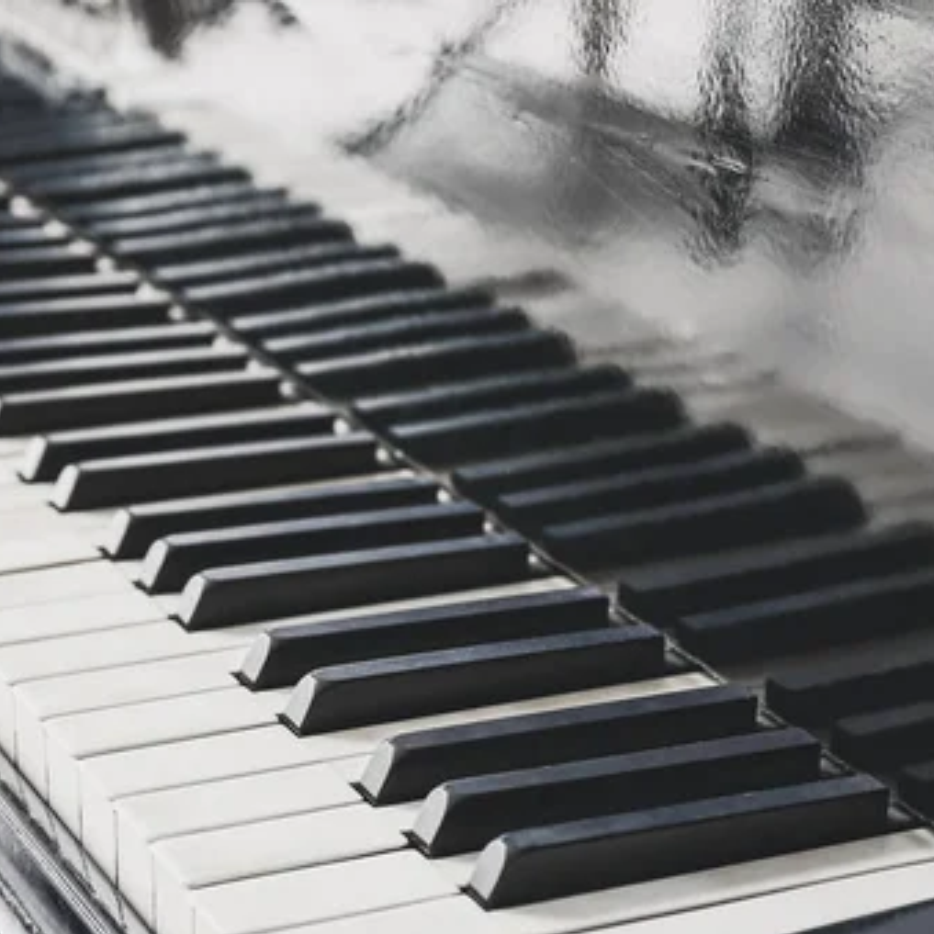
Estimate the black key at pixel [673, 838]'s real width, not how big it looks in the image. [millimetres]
11
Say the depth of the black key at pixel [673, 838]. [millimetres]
633
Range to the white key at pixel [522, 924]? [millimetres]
608
